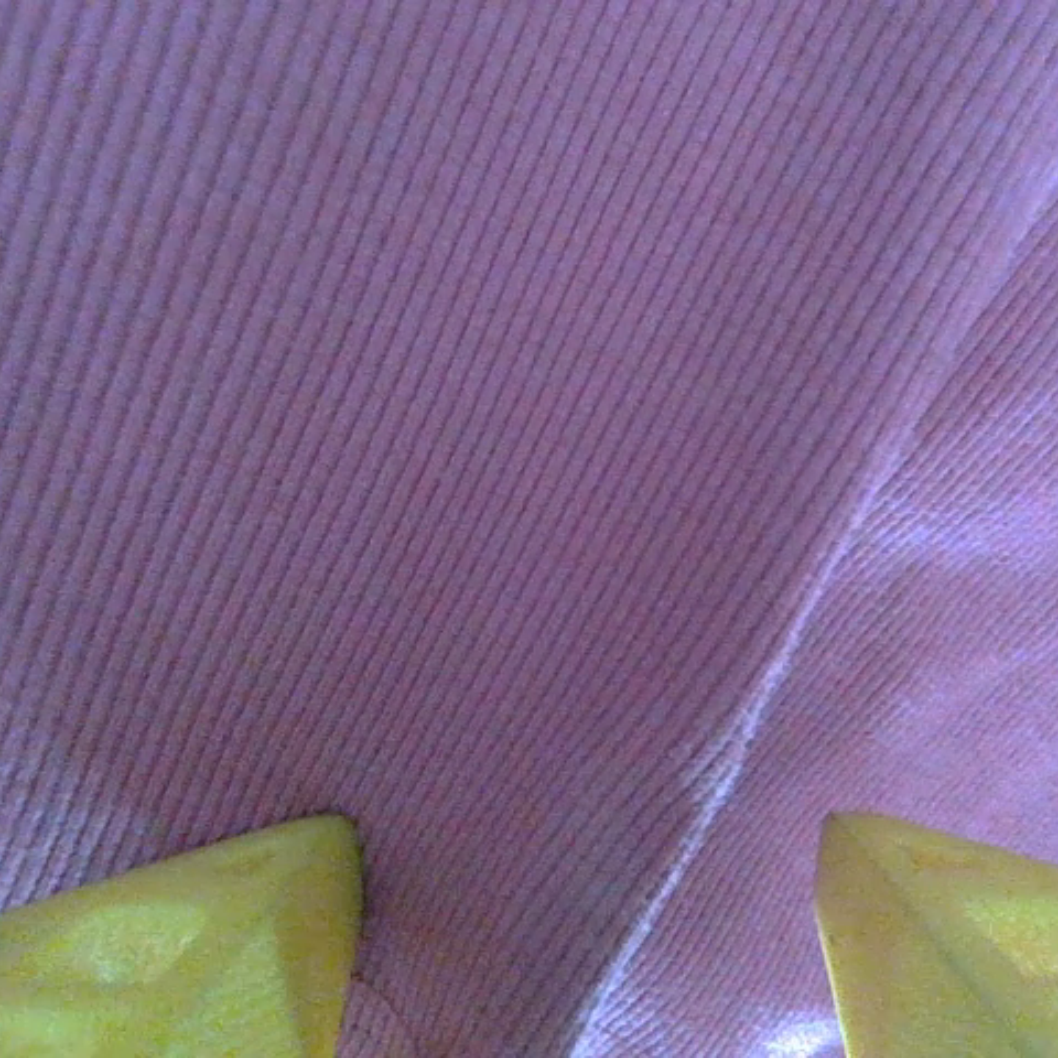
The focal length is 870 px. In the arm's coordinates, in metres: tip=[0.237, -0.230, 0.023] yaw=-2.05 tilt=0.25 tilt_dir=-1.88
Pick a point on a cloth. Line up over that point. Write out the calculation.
Cloth: pixel (585, 446)
Going straight down, the gripper lands at: (580, 838)
Error right in the image ≈ 0.002 m
Error up in the image ≈ 0.045 m
Image right, in the arm's axes = (cos(yaw), sin(yaw)) = (cos(-2.05), sin(-2.05)) = (-0.461, -0.887)
Image up, in the arm's axes = (-sin(yaw), cos(yaw)) = (0.887, -0.461)
Move = error right × image right + error up × image up = 0.002 × (-0.461, -0.887) + 0.045 × (0.887, -0.461) = (0.039, -0.023) m
Goal = tip + move = (0.237, -0.230) + (0.039, -0.023) = (0.276, -0.253) m
Distance to move = √(0.039² + (-0.023)²) = 0.045 m
Lined up before moving (within 0.02 m)? 0.045 ≥ 0.02, so no
